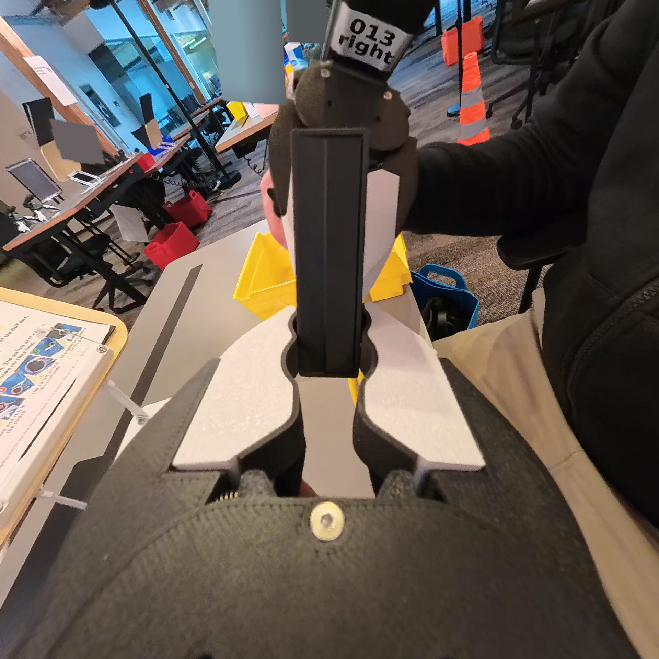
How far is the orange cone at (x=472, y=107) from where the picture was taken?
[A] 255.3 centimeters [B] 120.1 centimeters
B
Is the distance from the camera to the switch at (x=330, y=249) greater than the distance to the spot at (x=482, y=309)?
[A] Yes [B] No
B
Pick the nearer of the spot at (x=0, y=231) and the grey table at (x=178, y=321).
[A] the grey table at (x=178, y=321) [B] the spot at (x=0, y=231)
A
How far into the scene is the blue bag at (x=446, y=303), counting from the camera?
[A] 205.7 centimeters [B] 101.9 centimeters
B
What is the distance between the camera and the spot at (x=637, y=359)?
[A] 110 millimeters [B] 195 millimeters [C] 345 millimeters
B
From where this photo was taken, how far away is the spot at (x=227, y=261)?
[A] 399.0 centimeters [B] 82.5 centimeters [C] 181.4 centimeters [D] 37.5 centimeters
B
